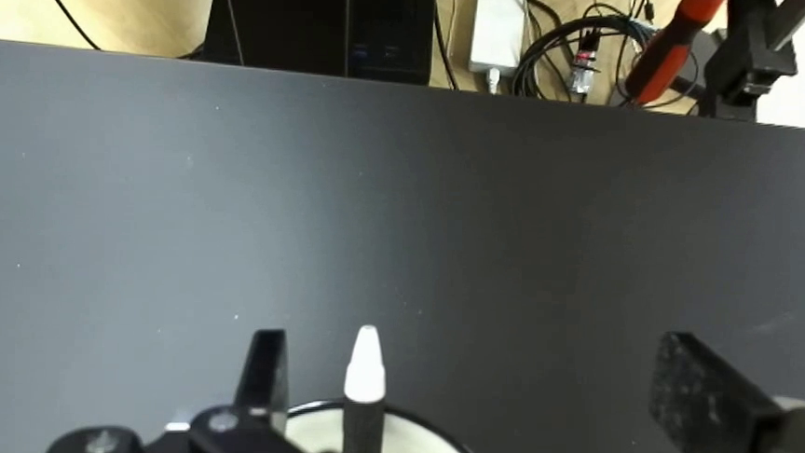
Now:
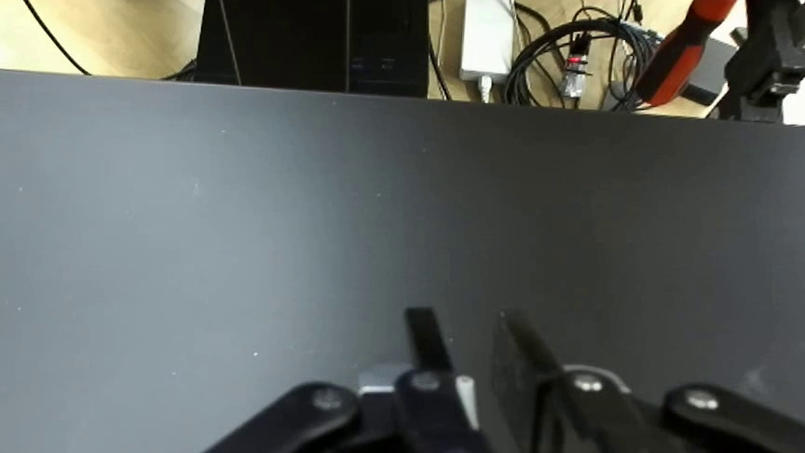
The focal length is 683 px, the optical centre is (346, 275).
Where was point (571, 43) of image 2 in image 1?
[581, 39]
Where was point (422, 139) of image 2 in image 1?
[405, 122]
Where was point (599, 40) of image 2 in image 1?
[609, 37]
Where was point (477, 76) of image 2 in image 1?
[485, 68]
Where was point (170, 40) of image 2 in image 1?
[184, 20]
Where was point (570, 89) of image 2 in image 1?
[578, 85]
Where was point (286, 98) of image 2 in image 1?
[278, 78]
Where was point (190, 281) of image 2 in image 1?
[179, 247]
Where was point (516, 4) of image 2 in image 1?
out of view
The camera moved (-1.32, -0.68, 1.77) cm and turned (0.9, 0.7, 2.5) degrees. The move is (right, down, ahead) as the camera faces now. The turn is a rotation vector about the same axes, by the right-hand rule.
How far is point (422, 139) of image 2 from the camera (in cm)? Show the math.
In image 1: (405, 122)
Lens distortion: small
Corrected for the turn = (405, 122) rotated by (-0.9, -0.7, -2.5) degrees = (390, 131)
Shift in x = 390 − 422 = -32 px
Pixels from centre = 390 − 346 = 44 px
Depth = (focal length × move right − pixels from centre × move ahead) / shift = (683 × (-1.32) − 44 × 1.77) / (-32) = (-901.56 − 77.88) / (-32) = -979.44 / (-32) = 30.6 cm
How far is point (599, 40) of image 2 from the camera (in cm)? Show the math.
In image 1: (609, 37)
Lens distortion: small
Corrected for the turn = (609, 37) rotated by (-0.9, -0.7, -2.5) degrees = (588, 39)
Shift in x = 588 − 599 = -11 px
Pixels from centre = 588 − 346 = 242 px
Depth = (focal length × move right − pixels from centre × move ahead) / shift = (683 × (-1.32) − 242 × 1.77) / (-11) = (-901.56 − 428.34) / (-11) = -1329.9 / (-11) = 120.9 cm
